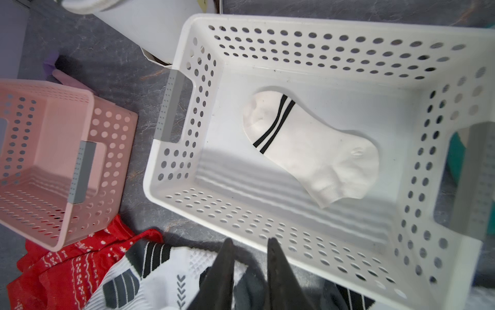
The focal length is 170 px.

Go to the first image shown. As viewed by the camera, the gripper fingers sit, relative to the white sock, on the left.
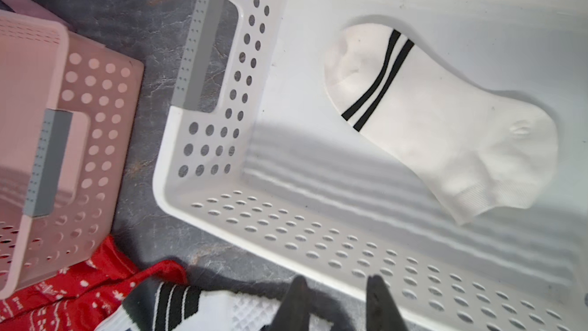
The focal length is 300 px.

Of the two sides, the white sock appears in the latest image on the right.
